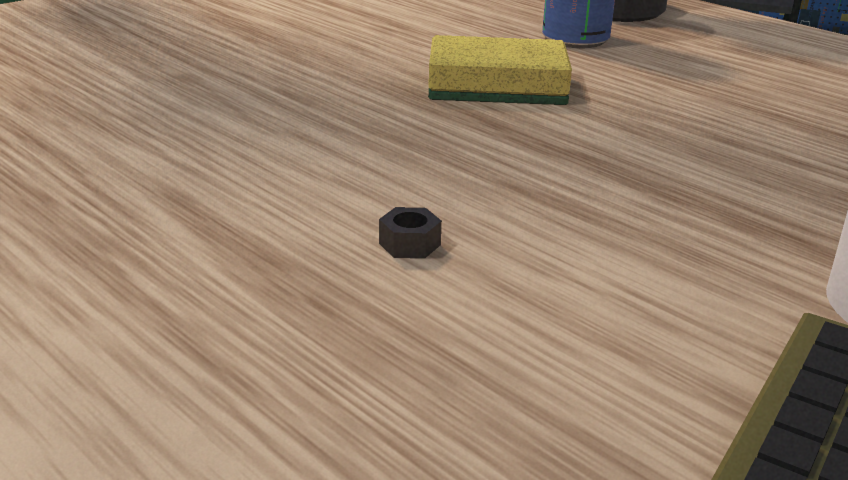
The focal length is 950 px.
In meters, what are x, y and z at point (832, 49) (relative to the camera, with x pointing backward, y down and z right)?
(-0.742, -0.149, 0.320)

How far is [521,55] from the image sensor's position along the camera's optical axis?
24.60 inches

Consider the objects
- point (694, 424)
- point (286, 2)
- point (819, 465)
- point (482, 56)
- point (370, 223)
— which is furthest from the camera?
point (286, 2)

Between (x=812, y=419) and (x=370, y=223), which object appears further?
(x=370, y=223)

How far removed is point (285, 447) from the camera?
32.6 centimetres

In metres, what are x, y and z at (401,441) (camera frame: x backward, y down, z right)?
(-0.331, 0.070, -0.008)

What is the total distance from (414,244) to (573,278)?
74 millimetres

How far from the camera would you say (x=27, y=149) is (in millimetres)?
537

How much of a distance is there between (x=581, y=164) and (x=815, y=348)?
20.9cm

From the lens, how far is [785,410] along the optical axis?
12.77 inches

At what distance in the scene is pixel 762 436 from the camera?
1.039 ft

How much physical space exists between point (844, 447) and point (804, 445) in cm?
1.3

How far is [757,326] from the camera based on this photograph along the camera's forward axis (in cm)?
39.9

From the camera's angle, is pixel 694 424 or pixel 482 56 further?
pixel 482 56

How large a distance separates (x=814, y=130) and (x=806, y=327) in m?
0.26

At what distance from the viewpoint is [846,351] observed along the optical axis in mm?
357

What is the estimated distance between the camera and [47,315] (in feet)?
1.29
